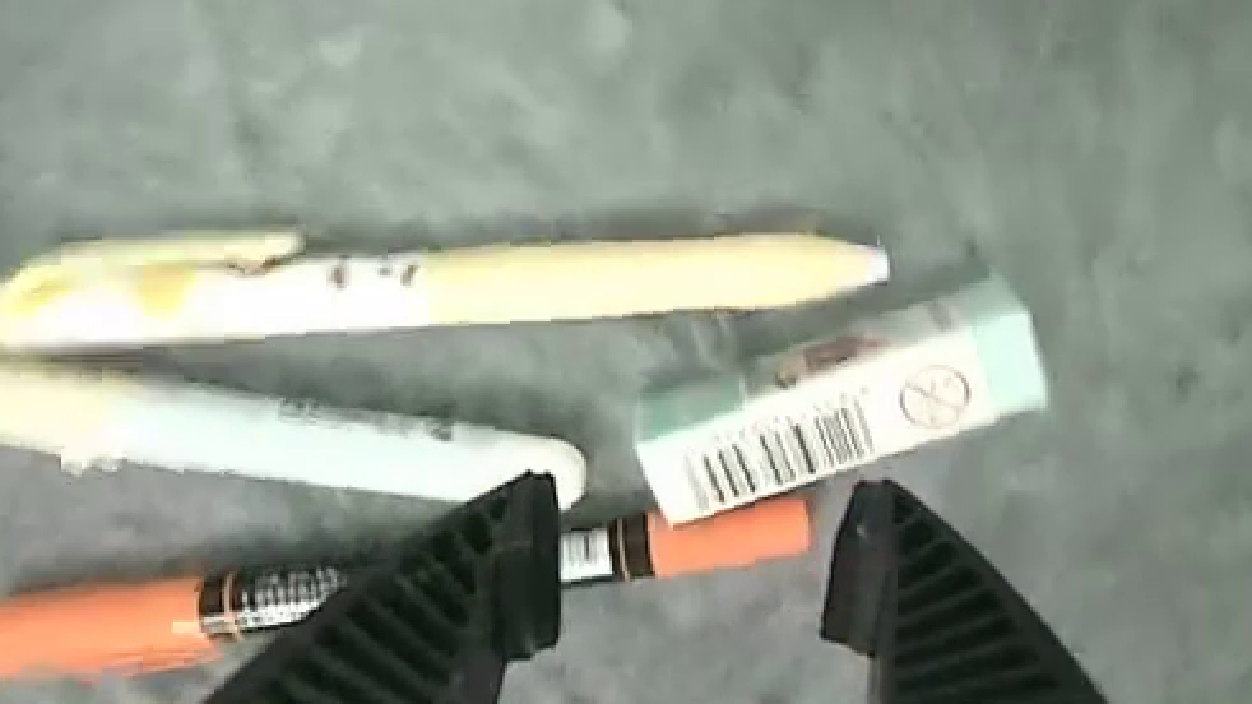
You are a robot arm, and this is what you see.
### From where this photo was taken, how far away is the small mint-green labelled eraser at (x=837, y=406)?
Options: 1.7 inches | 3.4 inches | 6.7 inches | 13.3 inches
6.7 inches

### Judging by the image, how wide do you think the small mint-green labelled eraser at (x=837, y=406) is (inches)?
0.8 inches

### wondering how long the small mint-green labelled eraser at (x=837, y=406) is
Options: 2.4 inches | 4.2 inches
2.4 inches

